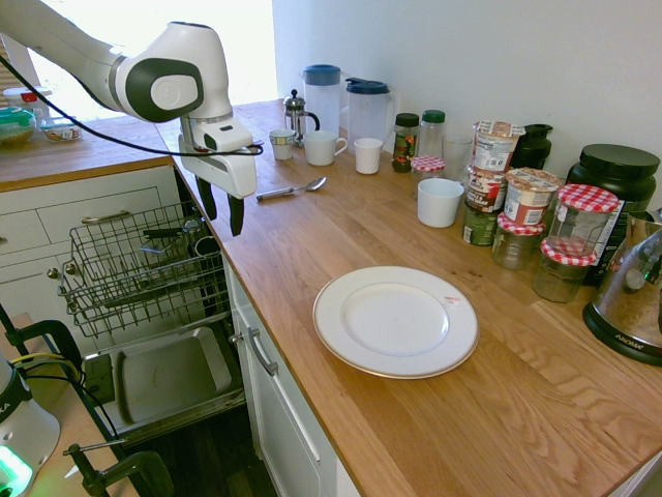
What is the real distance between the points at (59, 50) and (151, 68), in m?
0.135
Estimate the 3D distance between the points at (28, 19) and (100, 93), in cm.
11.3
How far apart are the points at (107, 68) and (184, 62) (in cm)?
10.7
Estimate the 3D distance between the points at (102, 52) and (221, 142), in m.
0.205
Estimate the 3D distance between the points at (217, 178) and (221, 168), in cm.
3.0
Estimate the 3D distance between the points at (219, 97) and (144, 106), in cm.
12.5
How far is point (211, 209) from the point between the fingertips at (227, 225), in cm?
4.7
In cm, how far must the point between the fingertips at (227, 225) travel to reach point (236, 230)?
5.0
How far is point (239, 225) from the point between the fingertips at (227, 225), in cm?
5.4
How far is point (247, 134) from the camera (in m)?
0.637
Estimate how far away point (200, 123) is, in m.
0.626
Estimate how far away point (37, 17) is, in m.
0.499
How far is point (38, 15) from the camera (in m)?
0.499
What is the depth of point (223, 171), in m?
0.660
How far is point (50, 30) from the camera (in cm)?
51.6
